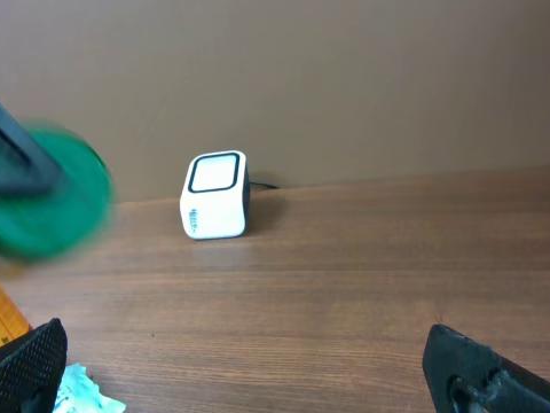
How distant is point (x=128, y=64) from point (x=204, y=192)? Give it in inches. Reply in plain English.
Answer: Straight line: 10.0 inches.
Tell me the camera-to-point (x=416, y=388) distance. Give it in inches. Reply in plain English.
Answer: Its depth is about 11.0 inches.
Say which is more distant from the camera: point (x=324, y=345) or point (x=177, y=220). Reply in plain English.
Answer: Point (x=177, y=220) is the farther one.
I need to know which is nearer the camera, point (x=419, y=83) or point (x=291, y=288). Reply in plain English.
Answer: The nearer one is point (x=291, y=288).
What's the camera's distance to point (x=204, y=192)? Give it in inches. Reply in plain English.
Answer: Roughly 20.0 inches from the viewpoint.
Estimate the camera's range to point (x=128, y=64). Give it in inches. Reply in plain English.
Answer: Maybe 22.5 inches.
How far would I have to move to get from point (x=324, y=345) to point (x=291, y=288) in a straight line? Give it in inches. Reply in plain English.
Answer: I'd say 3.4 inches.
